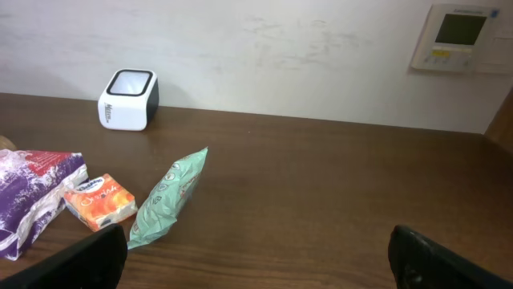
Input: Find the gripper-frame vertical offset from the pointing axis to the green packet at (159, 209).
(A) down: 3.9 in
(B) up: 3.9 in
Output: A
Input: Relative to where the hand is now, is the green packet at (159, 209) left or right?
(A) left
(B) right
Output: A
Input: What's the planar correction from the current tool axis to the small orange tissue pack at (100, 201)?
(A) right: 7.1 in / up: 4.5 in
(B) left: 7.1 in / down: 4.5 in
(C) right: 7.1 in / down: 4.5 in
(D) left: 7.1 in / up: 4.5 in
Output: B
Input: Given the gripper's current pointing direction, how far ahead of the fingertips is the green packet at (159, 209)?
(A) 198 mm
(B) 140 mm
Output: B
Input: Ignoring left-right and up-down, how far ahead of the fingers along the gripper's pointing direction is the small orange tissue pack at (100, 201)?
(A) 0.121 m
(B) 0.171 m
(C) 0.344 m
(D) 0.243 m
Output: B
